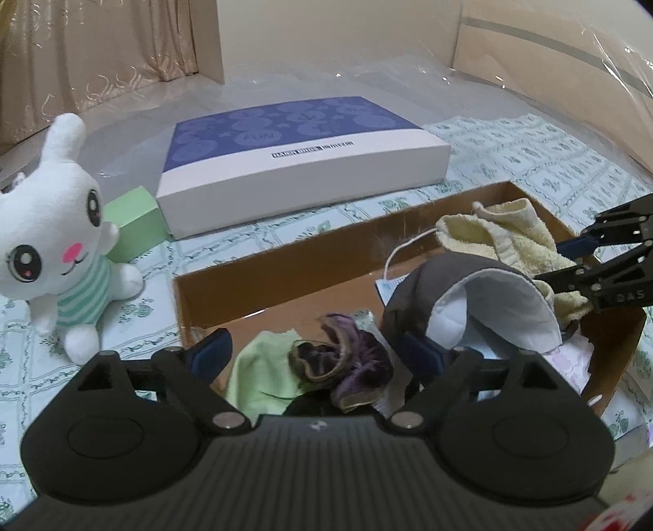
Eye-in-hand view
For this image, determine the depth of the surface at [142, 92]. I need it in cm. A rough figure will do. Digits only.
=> 116
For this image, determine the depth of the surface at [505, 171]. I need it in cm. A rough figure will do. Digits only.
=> 42
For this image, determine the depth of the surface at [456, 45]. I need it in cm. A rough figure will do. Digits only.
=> 123
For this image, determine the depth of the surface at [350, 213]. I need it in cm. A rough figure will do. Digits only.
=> 34
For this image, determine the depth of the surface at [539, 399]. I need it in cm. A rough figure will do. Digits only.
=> 5
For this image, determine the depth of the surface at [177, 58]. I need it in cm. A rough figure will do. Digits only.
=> 125
